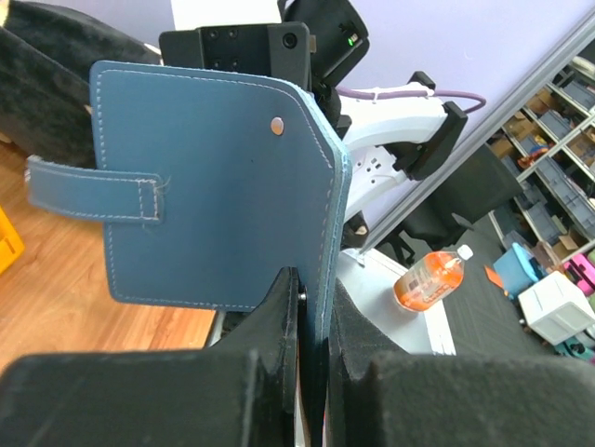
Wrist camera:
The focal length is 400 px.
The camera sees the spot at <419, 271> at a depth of 91.9 centimeters.
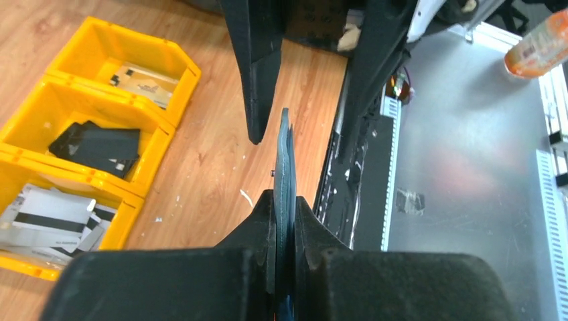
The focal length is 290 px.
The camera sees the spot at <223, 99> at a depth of 52.9 centimeters.
